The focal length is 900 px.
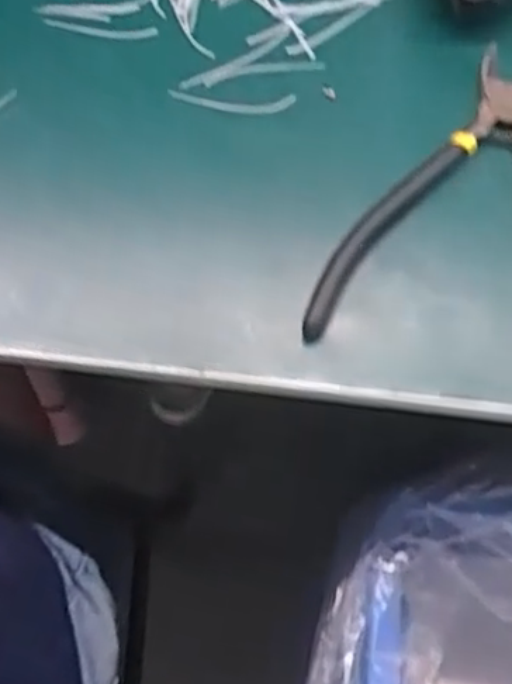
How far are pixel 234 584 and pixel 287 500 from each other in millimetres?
110

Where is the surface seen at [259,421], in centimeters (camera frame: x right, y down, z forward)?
(0.4, 8.8, 103.4)

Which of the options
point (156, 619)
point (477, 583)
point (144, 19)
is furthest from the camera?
point (156, 619)

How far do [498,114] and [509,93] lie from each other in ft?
0.036

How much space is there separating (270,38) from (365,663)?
30.7 centimetres

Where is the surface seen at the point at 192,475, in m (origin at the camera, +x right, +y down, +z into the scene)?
(-0.072, 0.147, 1.035)

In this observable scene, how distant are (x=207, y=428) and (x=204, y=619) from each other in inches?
8.17

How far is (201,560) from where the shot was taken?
1.038 metres

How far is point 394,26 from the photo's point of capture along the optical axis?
0.386 meters

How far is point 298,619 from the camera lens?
104.2 centimetres

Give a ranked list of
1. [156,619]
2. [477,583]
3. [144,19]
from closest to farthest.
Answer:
1. [144,19]
2. [477,583]
3. [156,619]

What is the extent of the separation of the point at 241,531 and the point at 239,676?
6.09 inches

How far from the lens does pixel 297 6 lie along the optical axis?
0.388 m

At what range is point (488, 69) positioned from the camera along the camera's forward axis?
14.61 inches

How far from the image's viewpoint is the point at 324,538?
3.387ft

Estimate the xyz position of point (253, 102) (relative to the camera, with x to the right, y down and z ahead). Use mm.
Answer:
(-1, -103, 377)

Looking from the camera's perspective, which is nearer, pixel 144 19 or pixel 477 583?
pixel 144 19

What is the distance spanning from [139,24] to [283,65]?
2.70 inches

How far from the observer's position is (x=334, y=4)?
389 millimetres

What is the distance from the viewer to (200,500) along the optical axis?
104.0cm

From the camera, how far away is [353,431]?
3.315ft
